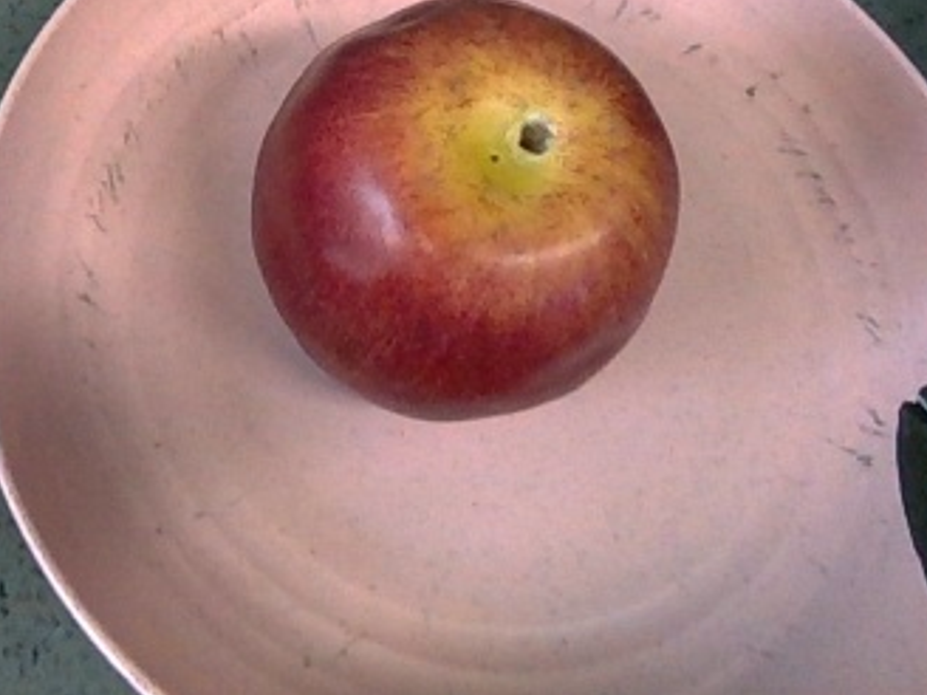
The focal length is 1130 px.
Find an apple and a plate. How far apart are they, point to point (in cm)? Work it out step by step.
Apple: pixel (464, 168), depth ≈ 18.5 cm
Plate: pixel (623, 611), depth ≈ 21.8 cm
Gap in the image plane ≈ 9.2 cm
Depth gap = 21.8 - 18.5 = 3.3 cm
Distance = sqrt(gap in the image plane^2 + depth gap^2) = sqrt(9.2^2 + 3.3^2) = 9.8 cm
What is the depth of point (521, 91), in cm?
19.1
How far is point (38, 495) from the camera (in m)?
0.197
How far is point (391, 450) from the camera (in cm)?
22.9
